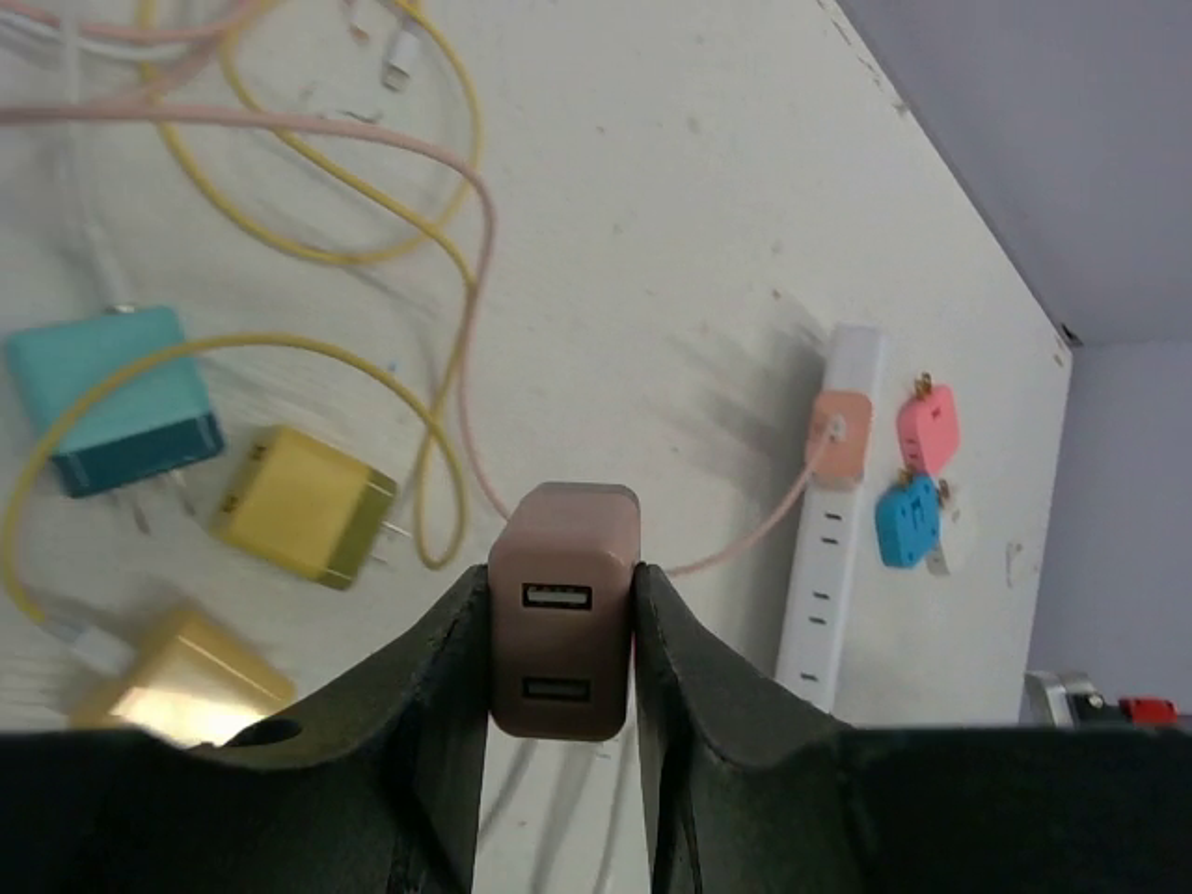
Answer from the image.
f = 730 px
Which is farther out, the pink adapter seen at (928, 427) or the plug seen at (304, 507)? the pink adapter
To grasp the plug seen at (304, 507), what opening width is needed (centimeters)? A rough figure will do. about 5cm
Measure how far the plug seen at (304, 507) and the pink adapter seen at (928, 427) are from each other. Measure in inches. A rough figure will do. about 18in
